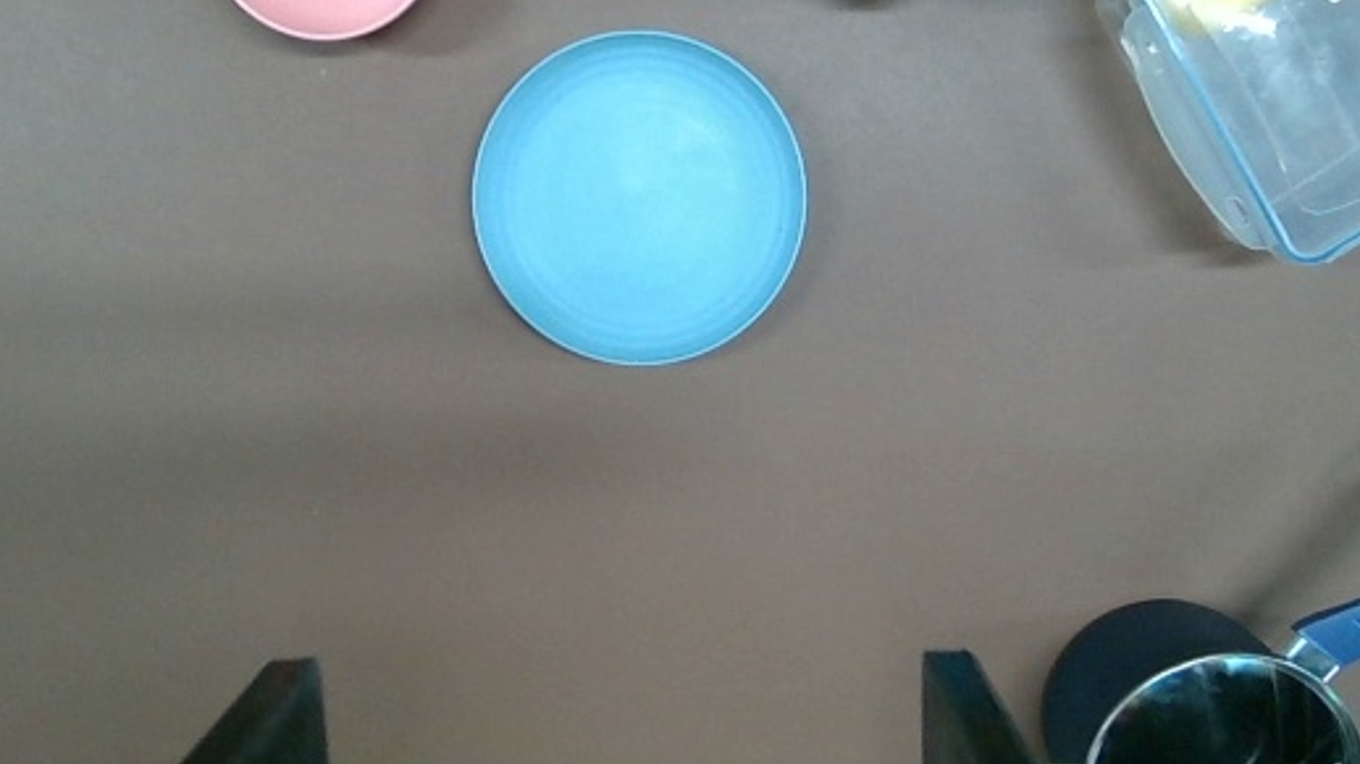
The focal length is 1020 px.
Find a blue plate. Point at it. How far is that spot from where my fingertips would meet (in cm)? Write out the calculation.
Where the fingertips would meet: at (627, 668), depth ≈ 16.4 cm
Blue plate: at (639, 182), depth ≈ 62.0 cm
Ahead = object depth - fingertip depth = 62.0 - 16.4 = 45.6 cm
Right of the fingertips ≈ -2.3 cm
Down from the fingertips ≈ -13.0 cm
Distance = √(ahead² + right² + down²) = √(45.6² + (-2.3)² + (-13.0)²) = 47.5 cm
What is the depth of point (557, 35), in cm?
61.2
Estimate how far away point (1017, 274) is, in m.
0.63
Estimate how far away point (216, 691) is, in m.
0.66
